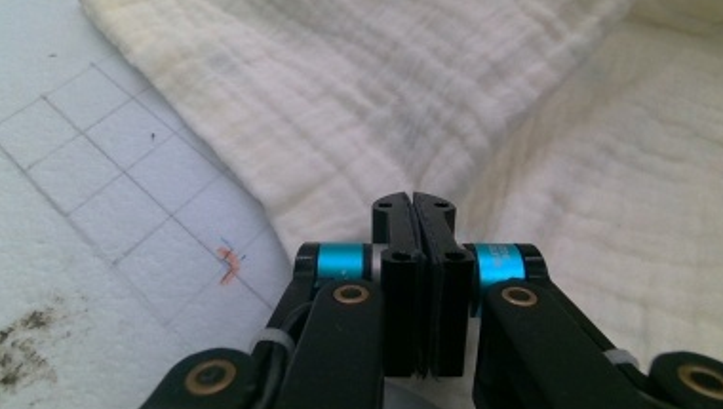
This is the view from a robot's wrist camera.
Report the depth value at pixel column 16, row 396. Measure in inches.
3.9 in.
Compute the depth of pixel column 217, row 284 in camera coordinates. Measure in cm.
Approximately 11.3 cm.
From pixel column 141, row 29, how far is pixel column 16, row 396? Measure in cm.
They're about 12.8 cm apart.
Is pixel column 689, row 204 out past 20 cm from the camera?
No
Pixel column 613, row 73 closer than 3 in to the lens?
No
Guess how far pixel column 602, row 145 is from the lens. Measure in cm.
Maybe 13.6 cm.
